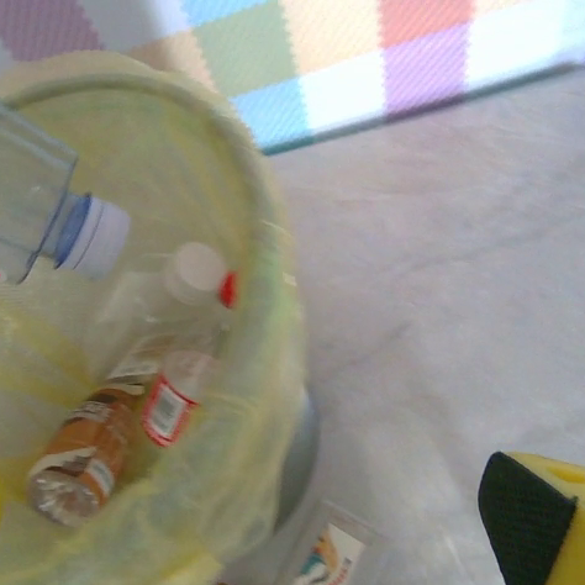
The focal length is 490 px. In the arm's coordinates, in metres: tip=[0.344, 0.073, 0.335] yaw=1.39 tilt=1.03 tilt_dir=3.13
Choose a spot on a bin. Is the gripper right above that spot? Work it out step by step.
Bin: pixel (263, 370)
Where the gripper would land: (353, 557)
Gap right in the picture ≈ -0.005 m
Gap up in the picture ≈ 0.043 m
Picture right, in the arm's axes = (cos(yaw), sin(yaw)) = (cos(1.39), sin(1.39)) = (0.180, 0.984)
Picture up, in the arm's axes = (-sin(yaw), cos(yaw)) = (-0.984, 0.180)
Move = gap right × picture right + gap up × picture up = -0.005 × (0.180, 0.984) + 0.043 × (-0.984, 0.180) = (-0.043, 0.003) m
Goal = tip + move = (0.344, 0.073) + (-0.043, 0.003) = (0.301, 0.076) m
Length of the move = √((-0.043)² + 0.003²) = 0.043 m
Lined up (within 0.02 m)? 0.043 ≥ 0.02, so no
